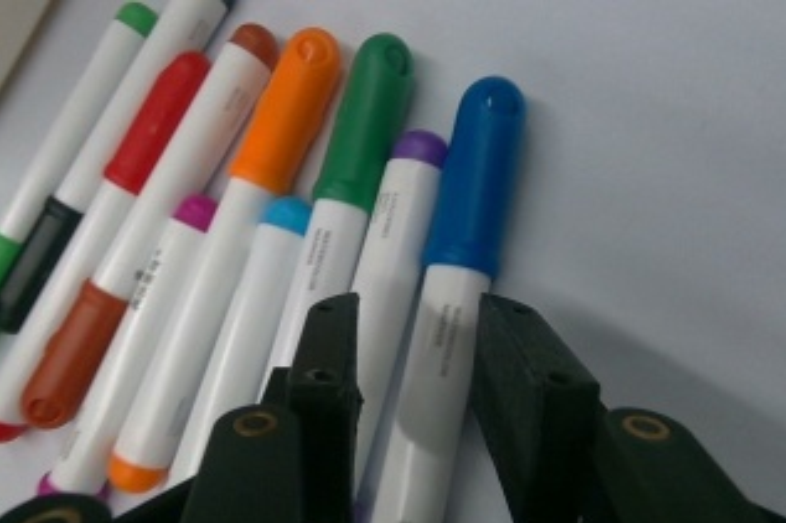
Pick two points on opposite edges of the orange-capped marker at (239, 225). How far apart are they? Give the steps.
True size ≈ 13.9 cm
Endpoints: (122, 489), (325, 34)
Size in pixels = sqrt((325 - 122)^2 + (489 - 34)^2) = 498 px
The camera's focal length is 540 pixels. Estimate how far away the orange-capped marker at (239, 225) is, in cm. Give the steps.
Distance from the camera = focal length * true size / size in pixels = 540 * 13.9 / 498 = 15.1 cm
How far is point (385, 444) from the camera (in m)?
0.13
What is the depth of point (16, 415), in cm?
17.1
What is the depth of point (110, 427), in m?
0.15
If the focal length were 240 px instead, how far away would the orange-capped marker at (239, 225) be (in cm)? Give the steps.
Distance from the camera = focal length * true size / size in pixels = 240 * 13.9 / 498 = 6.7 cm
